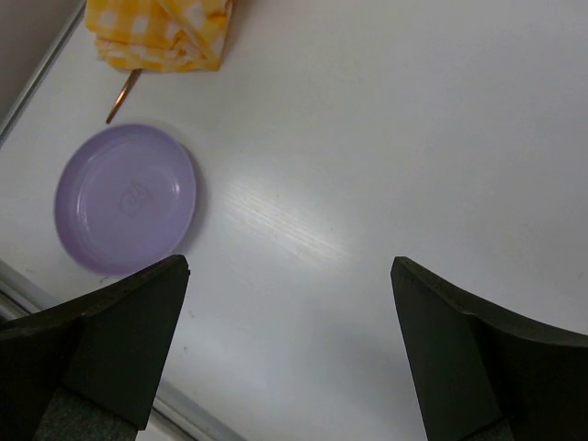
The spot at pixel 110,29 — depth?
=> 503mm.
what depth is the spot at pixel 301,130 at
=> 449mm.
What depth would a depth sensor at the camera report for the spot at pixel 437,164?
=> 415mm.
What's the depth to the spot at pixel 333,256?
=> 417mm.
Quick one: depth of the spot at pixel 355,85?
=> 444mm.
